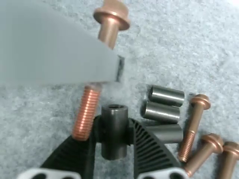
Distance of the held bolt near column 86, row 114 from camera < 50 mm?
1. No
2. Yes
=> 1
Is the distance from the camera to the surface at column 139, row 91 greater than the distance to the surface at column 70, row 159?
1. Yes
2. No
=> 1
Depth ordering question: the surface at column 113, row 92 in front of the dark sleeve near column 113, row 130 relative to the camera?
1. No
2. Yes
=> 1
